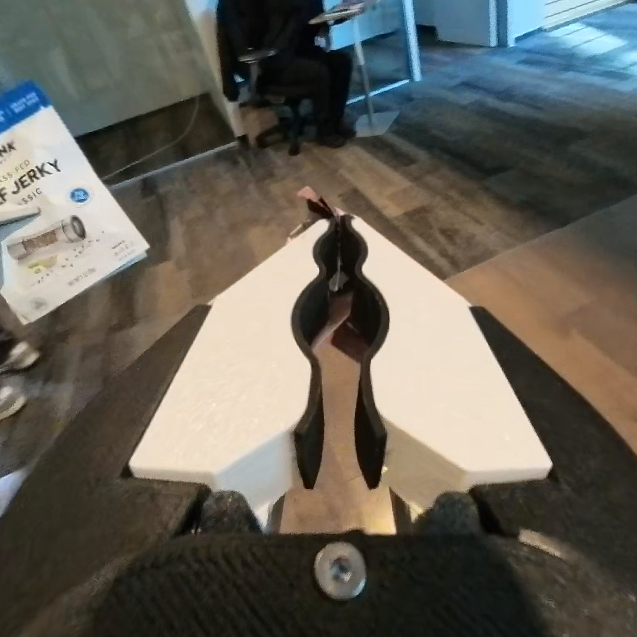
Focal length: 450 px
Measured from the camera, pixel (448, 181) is 7.4 ft away.
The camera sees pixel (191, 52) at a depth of 14.7 ft.
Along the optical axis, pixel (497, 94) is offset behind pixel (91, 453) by 9.4 ft.
